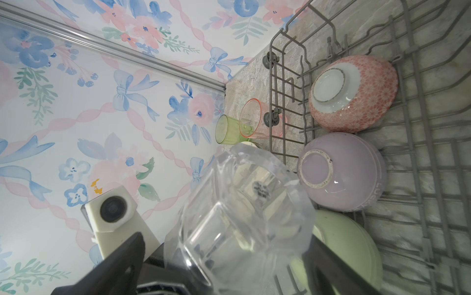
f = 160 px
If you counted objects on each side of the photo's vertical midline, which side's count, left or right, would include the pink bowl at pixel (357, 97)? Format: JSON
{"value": "right"}
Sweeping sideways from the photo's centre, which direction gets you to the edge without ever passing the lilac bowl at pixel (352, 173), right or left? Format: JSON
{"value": "left"}
